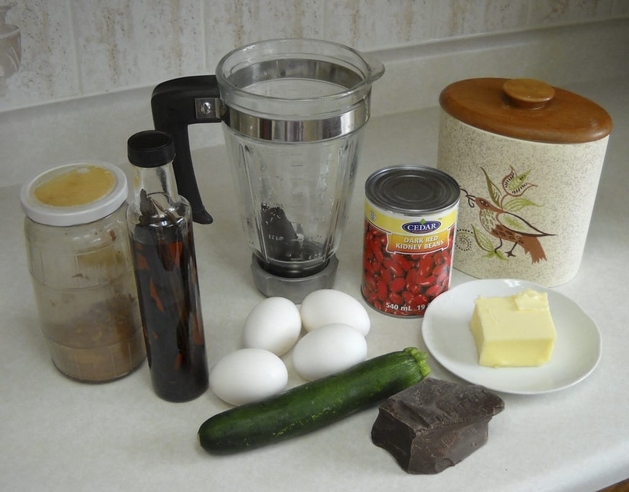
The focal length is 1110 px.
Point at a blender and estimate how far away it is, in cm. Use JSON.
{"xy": [279, 150], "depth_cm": 101.8}
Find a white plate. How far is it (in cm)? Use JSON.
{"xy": [511, 379], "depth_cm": 95.5}
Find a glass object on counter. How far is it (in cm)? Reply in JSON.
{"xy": [166, 270], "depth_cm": 89.0}
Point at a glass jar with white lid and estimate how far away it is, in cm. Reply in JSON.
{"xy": [84, 269], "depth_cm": 91.4}
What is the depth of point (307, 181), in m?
1.042
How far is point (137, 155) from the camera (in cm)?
84.1
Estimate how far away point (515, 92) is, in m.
1.039
